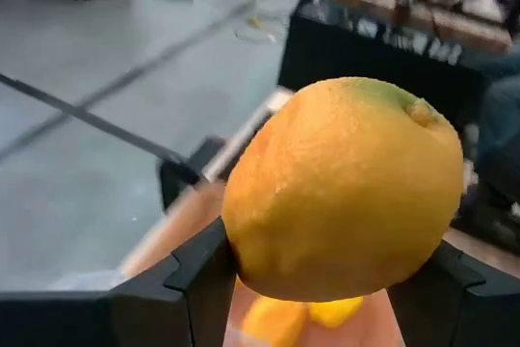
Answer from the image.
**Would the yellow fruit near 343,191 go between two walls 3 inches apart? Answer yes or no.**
yes

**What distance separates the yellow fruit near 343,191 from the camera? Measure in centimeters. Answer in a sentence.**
The yellow fruit near 343,191 lies at roughly 6.5 centimeters from the camera.

